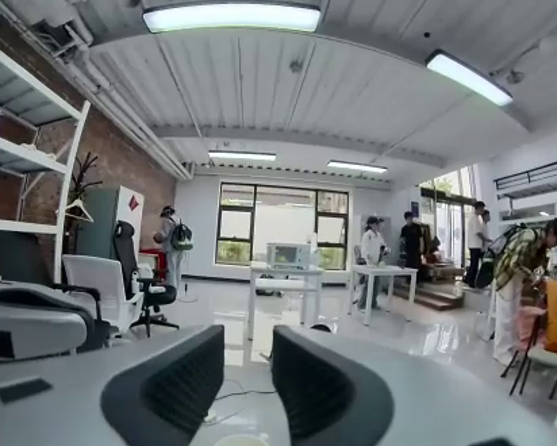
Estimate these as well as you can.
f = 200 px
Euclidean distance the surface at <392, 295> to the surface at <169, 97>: 576.7 centimetres
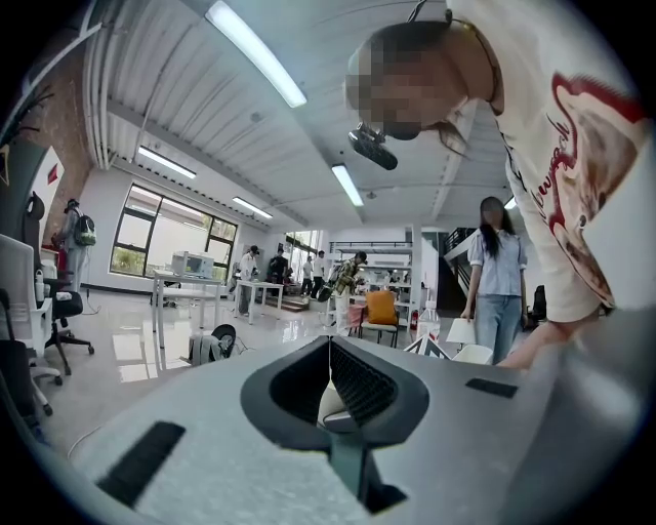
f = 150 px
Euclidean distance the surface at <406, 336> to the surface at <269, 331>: 256.9 centimetres
